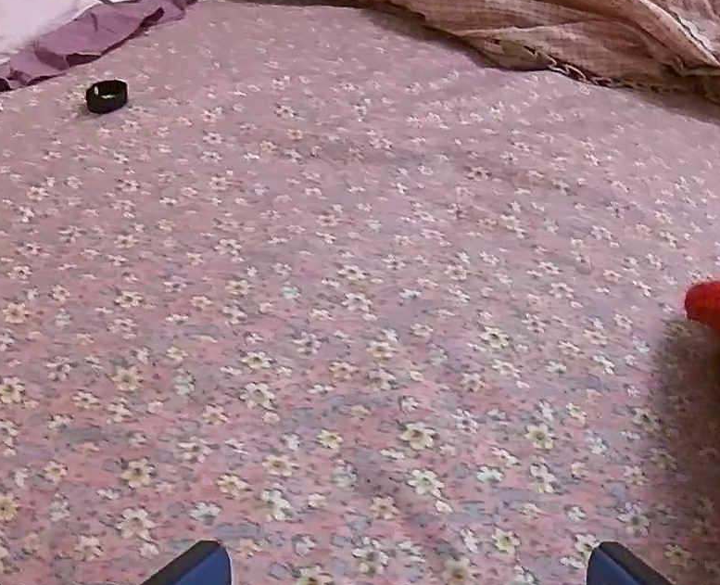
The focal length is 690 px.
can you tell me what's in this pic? A pink floral sheet with a small black ring-shaped item on it, bunched fabric along the top, a bit of something red at the right edge and two gripper tips at the bottom.
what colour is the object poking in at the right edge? bright red
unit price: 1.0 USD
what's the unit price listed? The unit price is 1.0 USD.
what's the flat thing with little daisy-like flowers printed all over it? a floral fabric sheet
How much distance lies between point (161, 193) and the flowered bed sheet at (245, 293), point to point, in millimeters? 101
